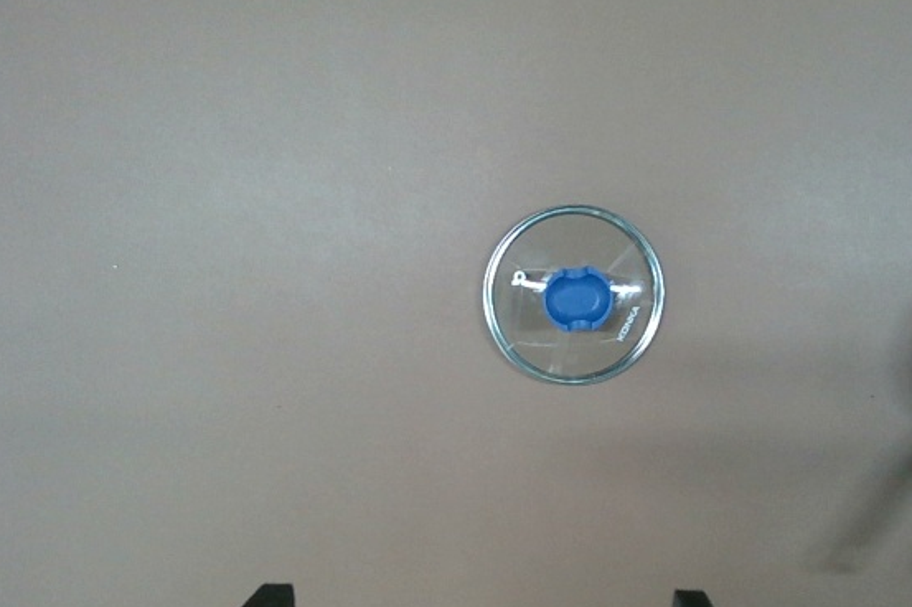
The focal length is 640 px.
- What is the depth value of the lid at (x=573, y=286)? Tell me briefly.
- From the lens, the lid at (x=573, y=286) is about 0.563 meters away.
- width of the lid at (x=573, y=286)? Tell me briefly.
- The real-world width of the lid at (x=573, y=286) is close to 0.174 meters.
